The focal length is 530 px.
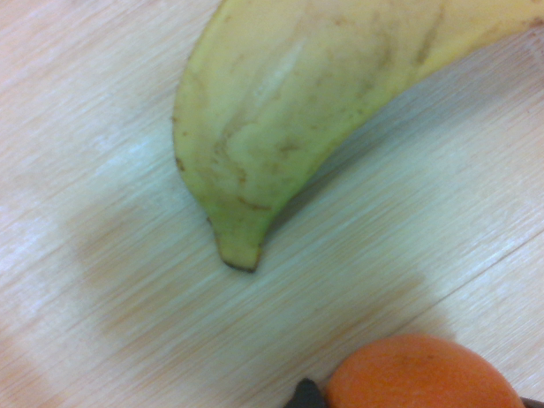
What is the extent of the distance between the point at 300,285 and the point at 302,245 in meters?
0.011

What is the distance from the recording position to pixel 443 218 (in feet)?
0.462

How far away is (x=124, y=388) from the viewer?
0.138 m

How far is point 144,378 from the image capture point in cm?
13.8

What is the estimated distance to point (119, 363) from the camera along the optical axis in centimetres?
13.7

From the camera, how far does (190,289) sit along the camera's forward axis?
13.7 centimetres

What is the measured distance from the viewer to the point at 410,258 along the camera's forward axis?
0.464 feet

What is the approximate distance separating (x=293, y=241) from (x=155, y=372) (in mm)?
49

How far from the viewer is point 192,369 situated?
0.139m

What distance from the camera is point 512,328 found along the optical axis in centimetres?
14.7

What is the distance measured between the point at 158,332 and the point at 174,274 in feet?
0.051

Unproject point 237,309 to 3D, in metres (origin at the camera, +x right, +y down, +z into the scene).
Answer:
(-0.009, 0.027, 0.138)

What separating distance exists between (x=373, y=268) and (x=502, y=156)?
44 mm

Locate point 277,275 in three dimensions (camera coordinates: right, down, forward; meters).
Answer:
(0.001, 0.019, 0.138)
